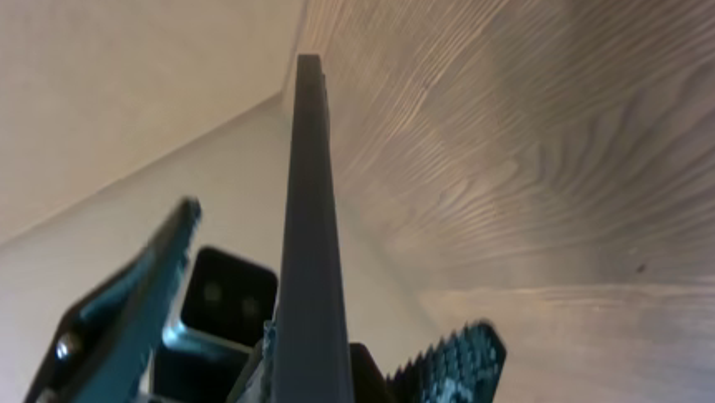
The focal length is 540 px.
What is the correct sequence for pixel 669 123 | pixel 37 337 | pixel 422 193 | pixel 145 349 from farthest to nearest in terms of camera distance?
pixel 37 337
pixel 422 193
pixel 669 123
pixel 145 349

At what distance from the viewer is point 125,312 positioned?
5.59 inches

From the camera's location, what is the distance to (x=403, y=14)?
43.5 centimetres

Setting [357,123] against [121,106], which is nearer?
[121,106]

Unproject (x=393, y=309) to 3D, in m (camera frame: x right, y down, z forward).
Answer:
(0.057, 0.172, 0.881)

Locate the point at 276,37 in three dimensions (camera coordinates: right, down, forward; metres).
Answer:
(-0.095, -0.192, 0.615)

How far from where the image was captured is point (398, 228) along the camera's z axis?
744mm

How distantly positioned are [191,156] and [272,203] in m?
0.153

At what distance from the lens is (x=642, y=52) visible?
0.286m

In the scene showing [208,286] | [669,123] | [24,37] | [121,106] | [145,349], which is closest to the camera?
[145,349]

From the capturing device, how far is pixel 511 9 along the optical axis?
13.38 inches

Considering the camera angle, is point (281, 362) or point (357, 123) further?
point (357, 123)

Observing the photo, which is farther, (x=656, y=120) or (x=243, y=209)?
(x=243, y=209)

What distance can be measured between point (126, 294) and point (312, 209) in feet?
0.255

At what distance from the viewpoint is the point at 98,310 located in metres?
0.154

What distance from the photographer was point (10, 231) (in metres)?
0.689

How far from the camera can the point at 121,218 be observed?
83.1 cm

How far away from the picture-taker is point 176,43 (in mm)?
491

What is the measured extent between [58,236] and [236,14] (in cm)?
51.3

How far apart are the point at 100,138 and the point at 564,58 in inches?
19.10

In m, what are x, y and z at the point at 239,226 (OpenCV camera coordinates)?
(-0.193, 0.040, 0.875)

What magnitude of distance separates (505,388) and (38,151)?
0.664m
